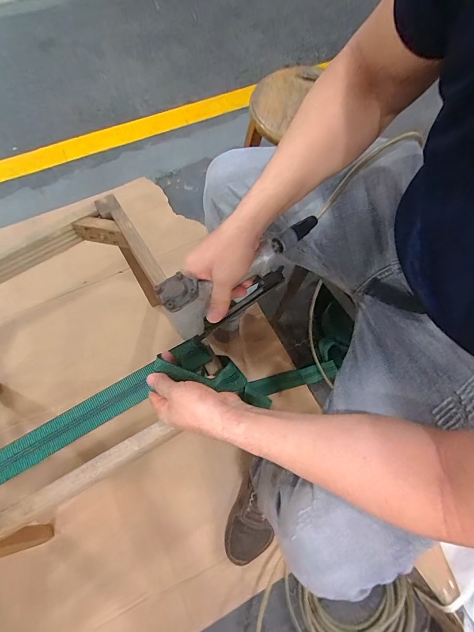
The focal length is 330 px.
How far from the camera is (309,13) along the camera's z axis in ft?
5.613

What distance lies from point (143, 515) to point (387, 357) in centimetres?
71.3

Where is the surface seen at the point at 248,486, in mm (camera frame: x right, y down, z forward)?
(27, 396, 772)

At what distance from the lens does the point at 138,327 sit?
990 mm

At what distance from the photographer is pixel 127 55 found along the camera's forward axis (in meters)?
1.456

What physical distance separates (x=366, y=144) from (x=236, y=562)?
853 millimetres

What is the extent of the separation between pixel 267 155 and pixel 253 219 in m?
0.214

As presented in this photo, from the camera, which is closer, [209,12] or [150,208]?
[150,208]

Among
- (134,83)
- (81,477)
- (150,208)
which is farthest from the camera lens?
(134,83)

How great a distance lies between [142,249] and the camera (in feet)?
1.960

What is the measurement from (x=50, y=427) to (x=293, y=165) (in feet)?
1.562

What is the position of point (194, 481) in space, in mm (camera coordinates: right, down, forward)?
(-108, 417, 837)

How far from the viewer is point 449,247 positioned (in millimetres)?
320

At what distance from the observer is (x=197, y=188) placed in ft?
3.932

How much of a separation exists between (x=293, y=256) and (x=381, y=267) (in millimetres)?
149

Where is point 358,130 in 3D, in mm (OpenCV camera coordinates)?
(138, -213, 390)

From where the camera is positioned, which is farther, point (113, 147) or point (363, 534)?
point (113, 147)

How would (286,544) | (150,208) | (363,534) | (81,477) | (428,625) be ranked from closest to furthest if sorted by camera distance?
1. (363,534)
2. (286,544)
3. (81,477)
4. (428,625)
5. (150,208)

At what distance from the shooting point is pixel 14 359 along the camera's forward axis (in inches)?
35.77

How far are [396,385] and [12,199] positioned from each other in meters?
1.330

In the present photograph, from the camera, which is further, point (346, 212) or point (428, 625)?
point (428, 625)

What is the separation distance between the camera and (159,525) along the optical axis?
0.803m

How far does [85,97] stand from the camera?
1400mm
